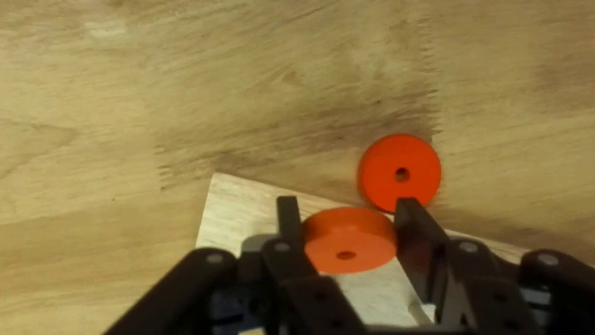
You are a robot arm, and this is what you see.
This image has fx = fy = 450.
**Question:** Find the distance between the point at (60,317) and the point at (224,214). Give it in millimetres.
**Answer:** Approx. 98 mm

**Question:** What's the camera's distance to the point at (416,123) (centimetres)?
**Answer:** Approx. 21.8 cm

